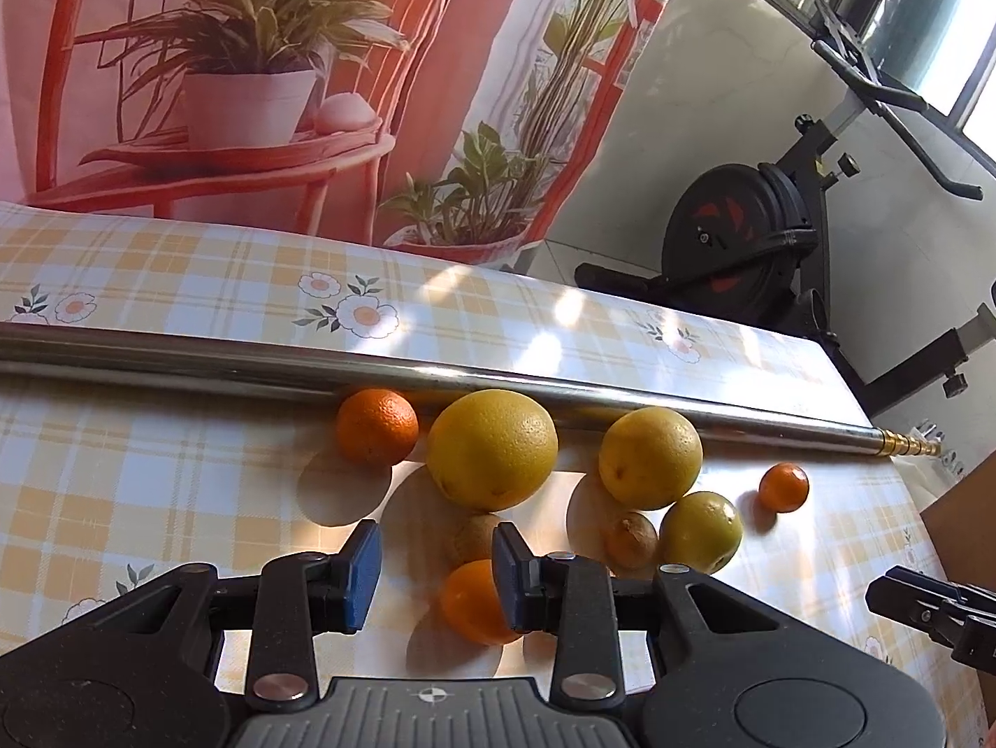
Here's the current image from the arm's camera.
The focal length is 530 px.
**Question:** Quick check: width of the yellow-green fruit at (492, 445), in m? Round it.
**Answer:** 0.06 meters

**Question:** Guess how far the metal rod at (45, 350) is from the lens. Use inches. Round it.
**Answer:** 8 inches

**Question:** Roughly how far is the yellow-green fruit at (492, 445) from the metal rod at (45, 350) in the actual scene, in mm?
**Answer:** 217 millimeters

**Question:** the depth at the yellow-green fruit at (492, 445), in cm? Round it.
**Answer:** 22 centimeters

